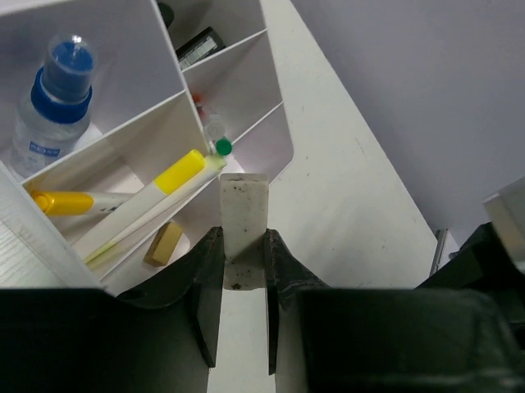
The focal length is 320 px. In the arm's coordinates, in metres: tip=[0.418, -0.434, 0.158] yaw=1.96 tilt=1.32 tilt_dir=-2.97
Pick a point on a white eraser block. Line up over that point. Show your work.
White eraser block: at (244, 209)
Where the gripper would land: (244, 235)
Gap right in the image ≈ -0.012 m
Gap up in the image ≈ 0.007 m
Image right, in the arm's axes = (cos(yaw), sin(yaw)) = (cos(1.96), sin(1.96)) = (-0.379, 0.925)
Image up, in the arm's axes = (-sin(yaw), cos(yaw)) = (-0.925, -0.379)
Move = gap right * image right + gap up * image up = -0.012 * (-0.379, 0.925) + 0.007 * (-0.925, -0.379) = (-0.002, -0.014) m
Goal = tip + move = (0.418, -0.434) + (-0.002, -0.014) = (0.416, -0.448) m
Distance to move = sqrt((-0.002)^2 + (-0.014)^2) = 0.014 m
Lined up before the move (within 0.02 m)? 0.014 < 0.02, so yes
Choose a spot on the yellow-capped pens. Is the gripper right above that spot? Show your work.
Yellow-capped pens: at (181, 170)
Where the gripper would land: (244, 235)
Gap right in the image ≈ -0.015 m
Gap up in the image ≈ 0.044 m
Image right, in the arm's axes = (cos(yaw), sin(yaw)) = (cos(1.96), sin(1.96)) = (-0.379, 0.925)
Image up, in the arm's axes = (-sin(yaw), cos(yaw)) = (-0.925, -0.379)
Move = gap right * image right + gap up * image up = -0.015 * (-0.379, 0.925) + 0.044 * (-0.925, -0.379) = (-0.035, -0.031) m
Goal = tip + move = (0.418, -0.434) + (-0.035, -0.031) = (0.383, -0.465) m
Distance to move = sqrt((-0.035)^2 + (-0.031)^2) = 0.047 m
Lined up (within 0.02 m)? 0.047 >= 0.02, so no
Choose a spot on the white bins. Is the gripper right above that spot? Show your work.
White bins: at (275, 134)
Where the gripper would land: (244, 235)
Gap right in the image ≈ 0.081 m
Gap up in the image ≈ 0.117 m
Image right, in the arm's axes = (cos(yaw), sin(yaw)) = (cos(1.96), sin(1.96)) = (-0.379, 0.925)
Image up, in the arm's axes = (-sin(yaw), cos(yaw)) = (-0.925, -0.379)
Move = gap right * image right + gap up * image up = 0.081 * (-0.379, 0.925) + 0.117 * (-0.925, -0.379) = (-0.139, 0.031) m
Goal = tip + move = (0.418, -0.434) + (-0.139, 0.031) = (0.279, -0.403) m
Distance to move = sqrt((-0.139)^2 + 0.031^2) = 0.142 m
Lined up (within 0.02 m)? 0.142 >= 0.02, so no
